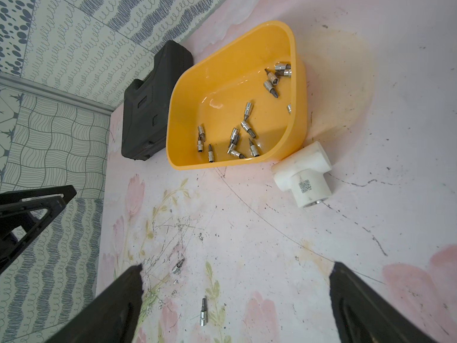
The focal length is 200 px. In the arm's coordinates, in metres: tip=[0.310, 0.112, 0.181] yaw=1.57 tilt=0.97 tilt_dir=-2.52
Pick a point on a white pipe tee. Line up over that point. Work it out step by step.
White pipe tee: pixel (302, 174)
Spot straight below the gripper: (334, 244)
Offset right in the picture ≈ -0.014 m
Offset up in the picture ≈ 0.068 m
Picture right, in the arm's axes = (cos(yaw), sin(yaw)) = (cos(1.57), sin(1.57)) = (0.001, 1.000)
Picture up, in the arm's axes = (-sin(yaw), cos(yaw)) = (-1.000, 0.001)
Move = offset right × picture right + offset up × picture up = -0.014 × (0.001, 1.000) + 0.068 × (-1.000, 0.001) = (-0.068, -0.014) m
Target = tip + move = (0.310, 0.112) + (-0.068, -0.014) = (0.242, 0.098) m
Distance to move = √((-0.068)² + (-0.014)²) = 0.069 m
Lined up to begin with (within 0.02 m)? 0.069 ≥ 0.02, so no
